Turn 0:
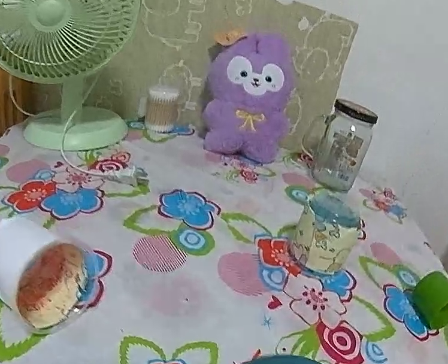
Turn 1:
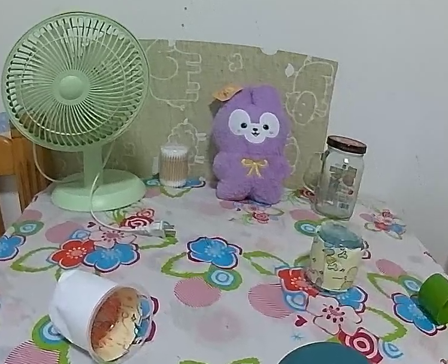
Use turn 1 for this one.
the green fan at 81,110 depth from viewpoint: 19.6 in
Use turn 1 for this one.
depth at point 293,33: 27.0 in
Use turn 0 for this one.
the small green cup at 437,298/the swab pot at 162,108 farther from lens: The swab pot
